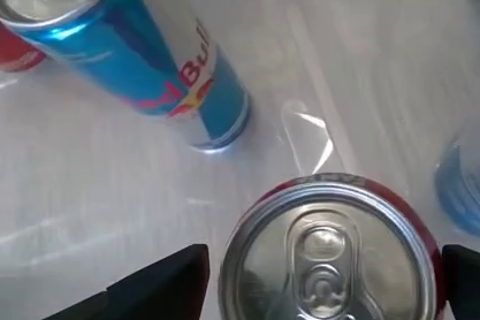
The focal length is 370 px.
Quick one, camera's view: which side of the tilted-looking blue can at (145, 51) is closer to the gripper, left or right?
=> right
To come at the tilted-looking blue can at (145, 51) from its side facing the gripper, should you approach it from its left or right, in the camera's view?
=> right
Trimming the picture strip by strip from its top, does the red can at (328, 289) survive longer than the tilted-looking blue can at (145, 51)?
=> yes
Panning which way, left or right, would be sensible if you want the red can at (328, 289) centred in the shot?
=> right
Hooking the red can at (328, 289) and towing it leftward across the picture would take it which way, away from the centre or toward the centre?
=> toward the centre
